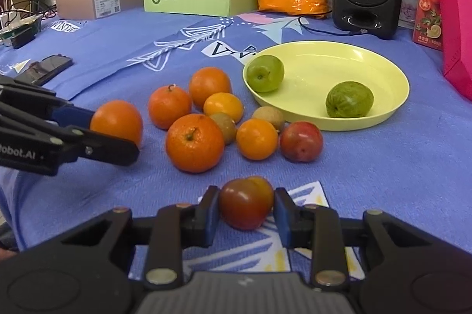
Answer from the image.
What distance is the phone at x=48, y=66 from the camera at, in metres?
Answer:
Roughly 0.421 m.
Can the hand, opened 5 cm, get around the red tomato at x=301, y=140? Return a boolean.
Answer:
True
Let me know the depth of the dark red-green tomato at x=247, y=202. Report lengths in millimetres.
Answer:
Approximately 132 mm.
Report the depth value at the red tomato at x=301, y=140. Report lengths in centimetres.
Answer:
Estimated at 20.7 cm.
